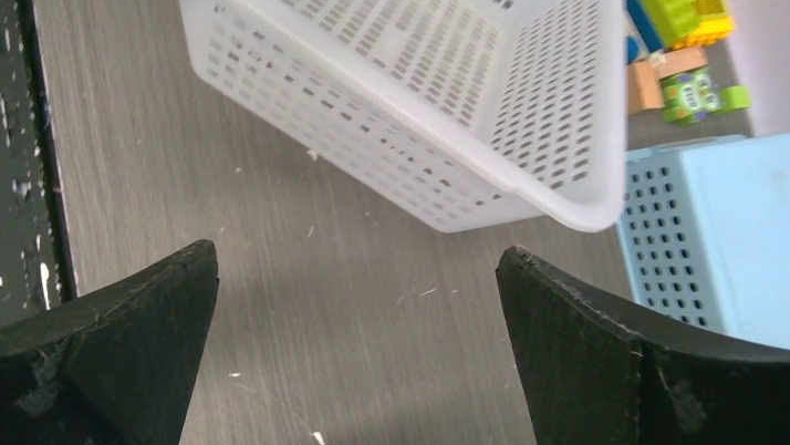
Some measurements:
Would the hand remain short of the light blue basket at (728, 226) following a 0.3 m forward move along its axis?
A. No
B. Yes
A
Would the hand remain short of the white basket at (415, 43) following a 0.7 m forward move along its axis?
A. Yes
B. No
B
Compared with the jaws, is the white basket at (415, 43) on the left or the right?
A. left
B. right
B
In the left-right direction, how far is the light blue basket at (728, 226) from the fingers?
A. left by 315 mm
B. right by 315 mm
B
